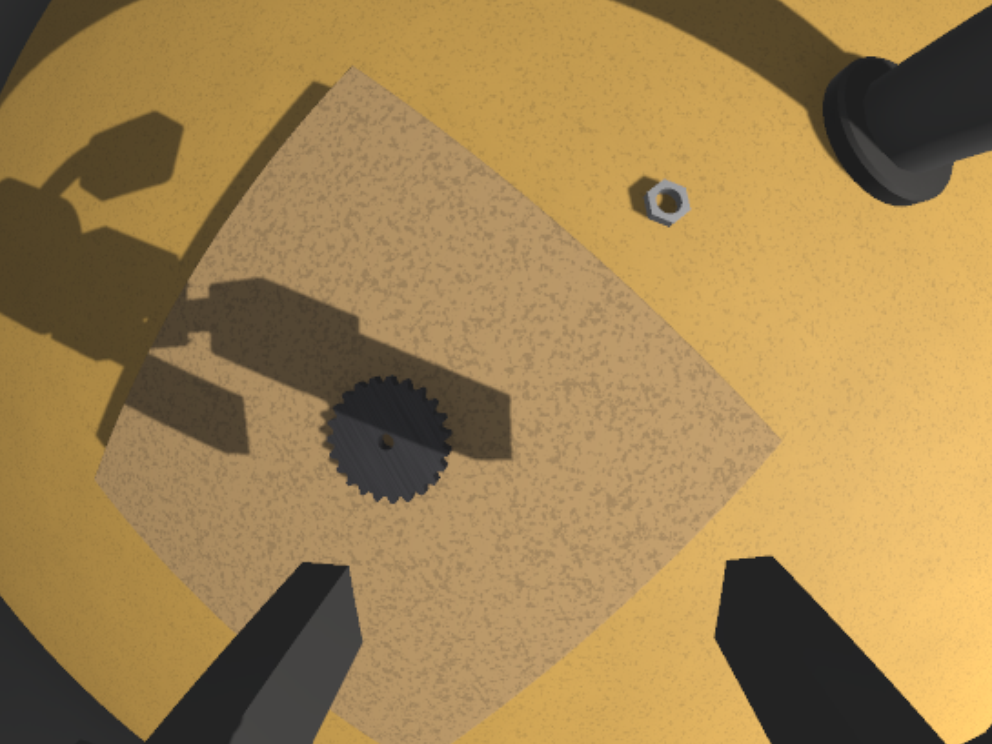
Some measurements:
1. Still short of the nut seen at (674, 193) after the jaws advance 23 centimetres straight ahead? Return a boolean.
false
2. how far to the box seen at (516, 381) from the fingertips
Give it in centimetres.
Looks like 9.6 centimetres.
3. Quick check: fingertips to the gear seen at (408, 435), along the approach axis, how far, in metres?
About 0.077 metres along the axis.
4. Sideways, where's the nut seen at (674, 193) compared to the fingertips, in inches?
Looks like 2.6 inches to the right.
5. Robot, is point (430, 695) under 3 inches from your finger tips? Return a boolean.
false
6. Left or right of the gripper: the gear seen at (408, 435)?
Confirmed: left.
